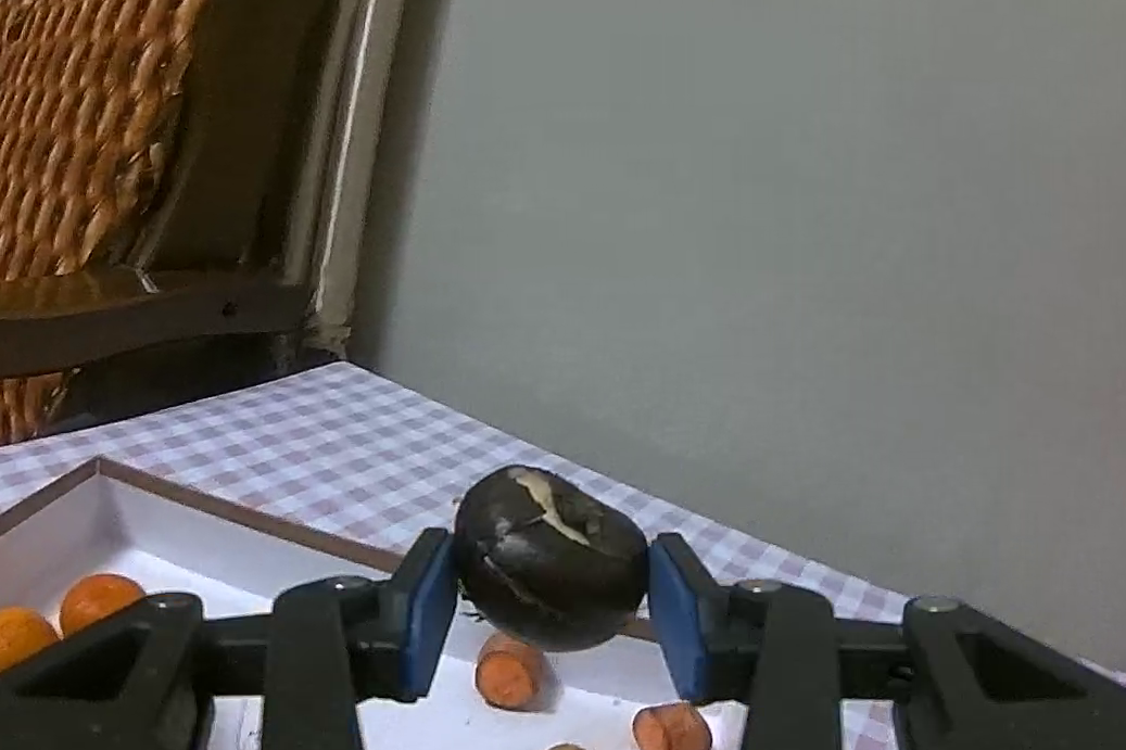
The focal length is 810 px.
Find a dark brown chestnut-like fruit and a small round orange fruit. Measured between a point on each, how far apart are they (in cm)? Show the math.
Dark brown chestnut-like fruit: pixel (546, 560), depth ≈ 13.4 cm
Small round orange fruit: pixel (9, 634), depth ≈ 23.9 cm
Difference across the image ≈ 21.4 cm
Depth difference = 23.9 − 13.4 = 10.5 cm
Straight-line distance = √(difference across the image² + depth difference²) = √(21.4² + 10.5²) = 23.8 cm
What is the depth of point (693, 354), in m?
0.603
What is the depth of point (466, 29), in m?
0.679
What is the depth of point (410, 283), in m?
0.743
